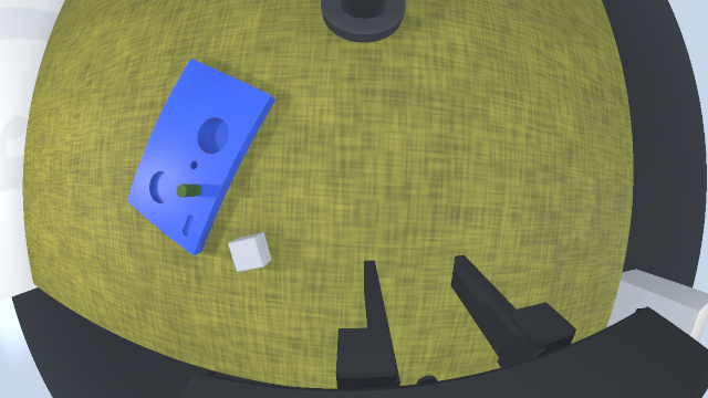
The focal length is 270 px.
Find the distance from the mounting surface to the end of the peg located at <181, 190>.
0.03 m
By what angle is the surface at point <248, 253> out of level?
0°
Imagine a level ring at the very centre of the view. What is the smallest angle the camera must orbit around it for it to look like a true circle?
3°
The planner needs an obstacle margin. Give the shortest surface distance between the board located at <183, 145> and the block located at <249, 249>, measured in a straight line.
0.03 m
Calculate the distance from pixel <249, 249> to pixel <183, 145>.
0.13 m
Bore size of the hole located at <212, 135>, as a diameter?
0.04 m
